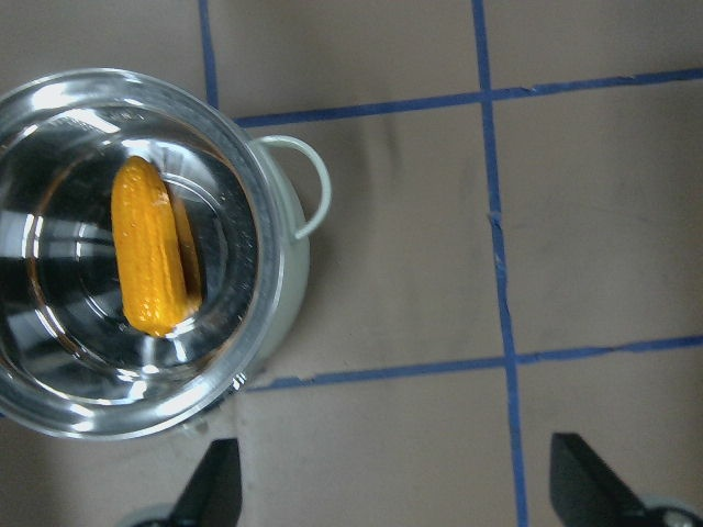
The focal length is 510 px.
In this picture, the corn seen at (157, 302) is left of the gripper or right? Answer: left
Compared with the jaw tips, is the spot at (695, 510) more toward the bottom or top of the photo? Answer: bottom
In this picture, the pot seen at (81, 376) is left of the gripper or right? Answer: left
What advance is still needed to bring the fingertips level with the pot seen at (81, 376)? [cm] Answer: 21 cm
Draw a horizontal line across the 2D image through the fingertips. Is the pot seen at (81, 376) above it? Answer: yes
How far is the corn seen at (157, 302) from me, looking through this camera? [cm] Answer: 37 cm
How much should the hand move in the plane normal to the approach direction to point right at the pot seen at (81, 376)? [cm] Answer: 21 cm left, 4 cm down
